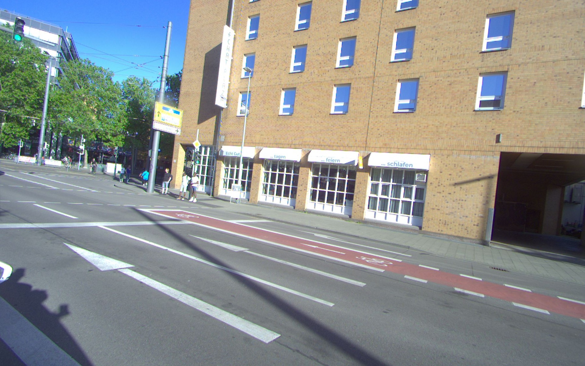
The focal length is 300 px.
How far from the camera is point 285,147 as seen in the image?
66.2ft

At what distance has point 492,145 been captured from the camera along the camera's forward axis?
1419cm

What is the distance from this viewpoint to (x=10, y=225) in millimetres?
7678

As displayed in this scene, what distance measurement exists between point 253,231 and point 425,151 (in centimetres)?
1038

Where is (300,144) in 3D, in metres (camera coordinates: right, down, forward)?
(0.44, -2.93, 19.61)

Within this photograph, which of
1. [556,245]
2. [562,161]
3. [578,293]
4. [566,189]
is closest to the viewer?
[578,293]

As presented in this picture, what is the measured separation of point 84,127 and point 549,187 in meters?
66.7

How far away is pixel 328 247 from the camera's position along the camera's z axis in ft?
30.5

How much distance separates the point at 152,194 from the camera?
68.3 ft

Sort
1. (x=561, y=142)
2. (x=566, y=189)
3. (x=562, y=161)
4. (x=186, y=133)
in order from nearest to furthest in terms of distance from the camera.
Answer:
(x=561, y=142), (x=562, y=161), (x=186, y=133), (x=566, y=189)

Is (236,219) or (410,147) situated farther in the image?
(410,147)

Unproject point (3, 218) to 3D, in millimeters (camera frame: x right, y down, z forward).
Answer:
(-6854, 611, 7095)

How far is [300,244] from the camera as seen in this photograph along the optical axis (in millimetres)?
9070

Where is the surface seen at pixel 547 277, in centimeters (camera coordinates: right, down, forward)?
(792, 257, 938)

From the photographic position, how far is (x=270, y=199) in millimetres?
20963

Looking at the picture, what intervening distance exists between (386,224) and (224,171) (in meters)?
12.9

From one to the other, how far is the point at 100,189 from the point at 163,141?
67.8 feet

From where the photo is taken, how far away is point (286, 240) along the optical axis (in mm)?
9592

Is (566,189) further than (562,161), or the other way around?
(566,189)

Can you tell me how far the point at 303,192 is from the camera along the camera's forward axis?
1931cm

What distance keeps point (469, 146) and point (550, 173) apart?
9.22 m

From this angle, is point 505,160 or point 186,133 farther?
point 186,133

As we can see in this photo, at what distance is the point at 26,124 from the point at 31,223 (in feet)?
192
